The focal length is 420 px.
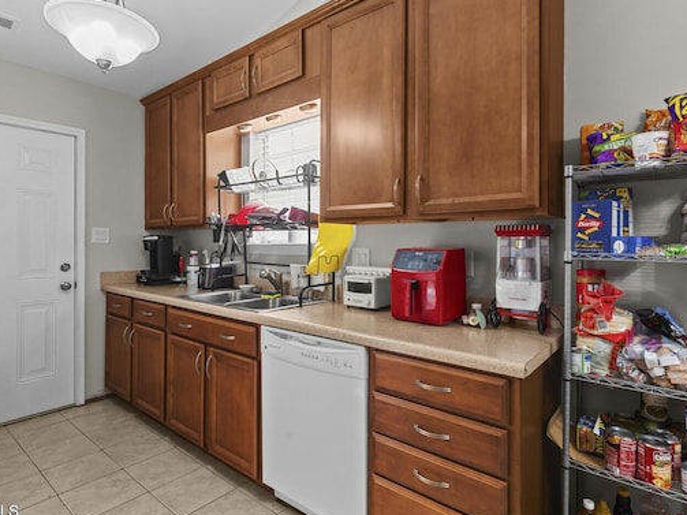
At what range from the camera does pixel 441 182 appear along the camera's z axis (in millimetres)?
1768

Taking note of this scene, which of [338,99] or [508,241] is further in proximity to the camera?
[338,99]

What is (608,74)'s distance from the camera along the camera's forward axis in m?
1.63

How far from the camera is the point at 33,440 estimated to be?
263 centimetres

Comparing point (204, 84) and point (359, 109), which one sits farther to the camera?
point (204, 84)

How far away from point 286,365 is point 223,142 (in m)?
1.86

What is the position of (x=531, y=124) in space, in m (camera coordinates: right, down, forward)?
(0.69, -0.49, 1.53)

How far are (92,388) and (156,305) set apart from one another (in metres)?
1.18

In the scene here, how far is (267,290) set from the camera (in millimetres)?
2898

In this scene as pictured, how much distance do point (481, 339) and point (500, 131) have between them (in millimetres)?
789

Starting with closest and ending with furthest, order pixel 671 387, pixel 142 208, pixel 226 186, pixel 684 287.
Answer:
pixel 671 387, pixel 684 287, pixel 226 186, pixel 142 208

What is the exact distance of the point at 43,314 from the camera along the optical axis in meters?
3.00

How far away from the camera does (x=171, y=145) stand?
127 inches

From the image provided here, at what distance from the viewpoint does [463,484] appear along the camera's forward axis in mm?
1380

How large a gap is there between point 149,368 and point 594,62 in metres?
2.97

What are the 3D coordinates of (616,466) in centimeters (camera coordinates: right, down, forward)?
(86, 65, 136)

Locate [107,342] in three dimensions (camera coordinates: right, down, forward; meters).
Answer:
(-1.88, 0.67, 3.30)

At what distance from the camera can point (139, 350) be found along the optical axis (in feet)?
9.46

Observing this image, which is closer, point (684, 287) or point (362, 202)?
point (684, 287)

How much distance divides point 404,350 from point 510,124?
93 cm

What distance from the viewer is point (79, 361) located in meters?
3.17

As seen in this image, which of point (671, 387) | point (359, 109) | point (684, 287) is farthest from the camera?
point (359, 109)

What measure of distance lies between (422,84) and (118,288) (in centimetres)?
264
